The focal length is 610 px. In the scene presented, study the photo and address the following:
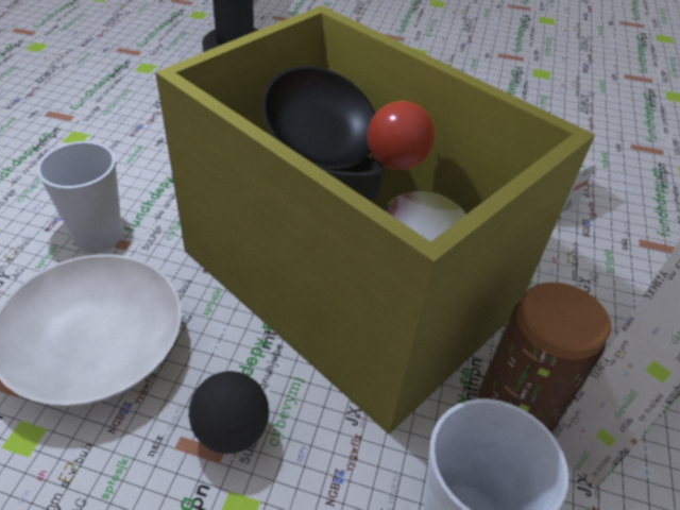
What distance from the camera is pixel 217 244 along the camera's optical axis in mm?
599

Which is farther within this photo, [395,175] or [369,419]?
[395,175]

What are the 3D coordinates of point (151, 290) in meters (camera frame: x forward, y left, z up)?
(0.603, 0.189, -0.036)

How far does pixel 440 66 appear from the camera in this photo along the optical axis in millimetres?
547

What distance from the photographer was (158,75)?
1.683ft

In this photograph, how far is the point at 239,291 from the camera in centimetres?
61.7

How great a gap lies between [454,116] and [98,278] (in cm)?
38.2

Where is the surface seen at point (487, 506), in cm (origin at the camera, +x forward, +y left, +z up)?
(49.7, -11.6, -20.0)

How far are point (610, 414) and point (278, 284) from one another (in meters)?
0.281

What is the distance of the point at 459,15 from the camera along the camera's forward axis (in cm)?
112.3

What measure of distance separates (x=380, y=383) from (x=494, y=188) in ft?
0.677

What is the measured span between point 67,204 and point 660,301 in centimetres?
52.0

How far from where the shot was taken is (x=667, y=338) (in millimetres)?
401

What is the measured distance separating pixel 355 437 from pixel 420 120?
0.277 m

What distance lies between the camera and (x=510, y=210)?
436 mm

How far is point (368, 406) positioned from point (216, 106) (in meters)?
0.284

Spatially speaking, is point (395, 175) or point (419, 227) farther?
point (395, 175)

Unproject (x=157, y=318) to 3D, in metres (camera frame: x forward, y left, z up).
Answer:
(0.589, 0.178, -0.062)

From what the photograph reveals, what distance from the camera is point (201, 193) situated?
1.863 feet

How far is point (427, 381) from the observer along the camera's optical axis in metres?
0.533
